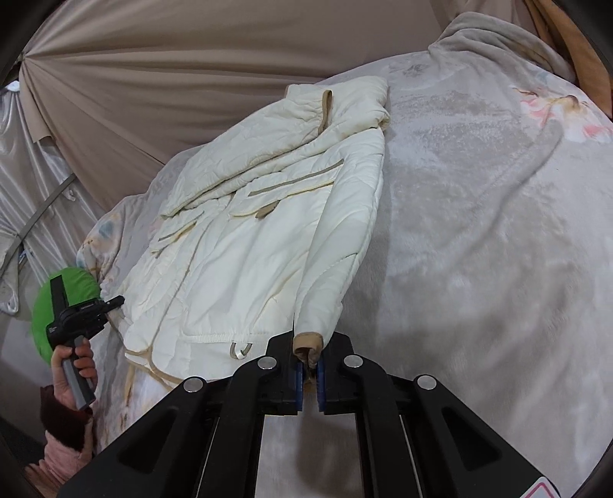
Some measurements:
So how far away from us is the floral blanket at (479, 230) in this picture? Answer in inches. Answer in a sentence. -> In this image, the depth of the floral blanket at (479, 230) is roughly 5.9 inches.
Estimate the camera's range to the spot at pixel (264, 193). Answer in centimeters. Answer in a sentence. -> In camera coordinates, the spot at pixel (264, 193) has a depth of 30.0 centimeters.
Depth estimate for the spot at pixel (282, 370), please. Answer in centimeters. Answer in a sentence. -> The z-distance from the camera to the spot at pixel (282, 370) is 7.8 centimeters.
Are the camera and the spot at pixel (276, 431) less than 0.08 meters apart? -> Nope
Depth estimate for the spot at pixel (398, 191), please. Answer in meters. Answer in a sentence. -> The camera sees the spot at pixel (398, 191) at a depth of 0.221 meters.
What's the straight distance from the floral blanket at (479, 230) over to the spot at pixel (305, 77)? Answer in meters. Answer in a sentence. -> The spot at pixel (305, 77) lies at a distance from the floral blanket at (479, 230) of about 0.601 meters.
